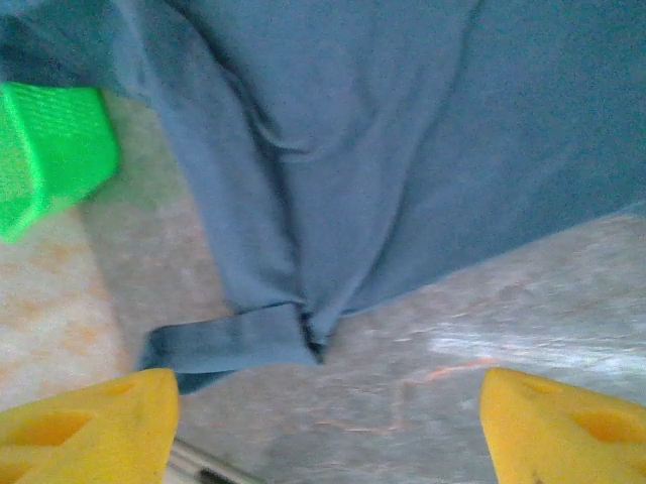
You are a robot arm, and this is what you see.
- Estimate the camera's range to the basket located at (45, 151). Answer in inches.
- 14.4 in
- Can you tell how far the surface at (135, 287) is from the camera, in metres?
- 0.525 m
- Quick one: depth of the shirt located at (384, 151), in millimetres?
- 241 mm
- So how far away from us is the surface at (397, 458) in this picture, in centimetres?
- 30.7 cm
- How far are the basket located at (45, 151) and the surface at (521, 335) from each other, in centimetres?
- 42.1 cm
